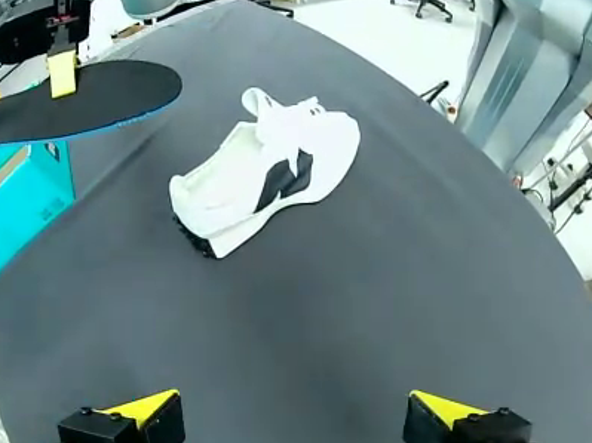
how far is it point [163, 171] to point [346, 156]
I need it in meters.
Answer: It's about 0.289 m.
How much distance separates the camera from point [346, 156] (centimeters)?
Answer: It's roughly 44.0 cm from the lens.
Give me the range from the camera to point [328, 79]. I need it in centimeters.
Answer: Close to 58.8 cm.
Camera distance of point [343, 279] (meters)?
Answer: 0.382 m or so.
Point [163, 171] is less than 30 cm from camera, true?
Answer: No.
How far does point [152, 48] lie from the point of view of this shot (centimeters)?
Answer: Roughly 73.3 cm.
